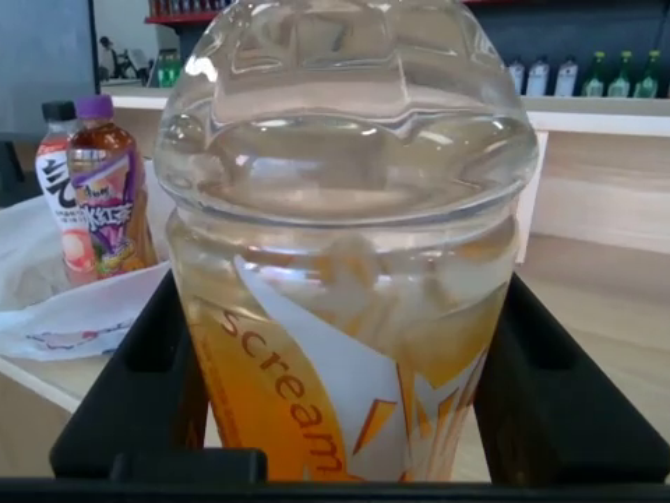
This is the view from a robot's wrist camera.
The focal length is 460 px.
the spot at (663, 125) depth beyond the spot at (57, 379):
96 mm
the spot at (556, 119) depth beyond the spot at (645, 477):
456 mm
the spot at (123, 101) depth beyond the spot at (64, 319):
403 mm
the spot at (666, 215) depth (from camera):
600 mm
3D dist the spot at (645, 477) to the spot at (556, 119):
528 mm
